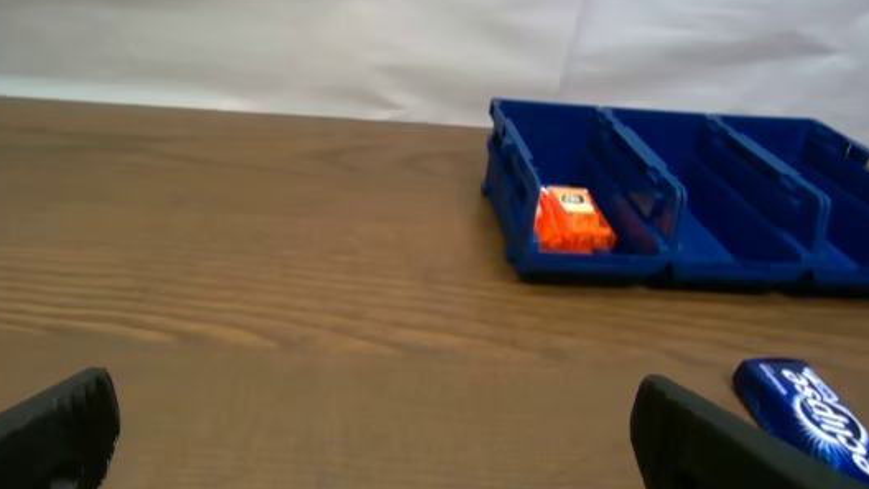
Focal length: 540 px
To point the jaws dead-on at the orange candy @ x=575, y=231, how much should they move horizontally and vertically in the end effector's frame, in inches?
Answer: The gripper should go 5.2in right and 4.2in down.
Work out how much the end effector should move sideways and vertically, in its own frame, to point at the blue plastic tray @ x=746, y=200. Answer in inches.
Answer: Shift 11.0in right and 4.1in down.
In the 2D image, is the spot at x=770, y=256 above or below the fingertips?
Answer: The spot at x=770, y=256 appears above the fingertips in the 2D image.
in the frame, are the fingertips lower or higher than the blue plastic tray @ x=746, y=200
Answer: The fingertips are lower in the frame.
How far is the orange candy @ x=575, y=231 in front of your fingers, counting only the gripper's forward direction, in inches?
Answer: 10.5in along the approach axis.
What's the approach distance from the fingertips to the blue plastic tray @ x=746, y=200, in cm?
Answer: Approximately 32.0cm.
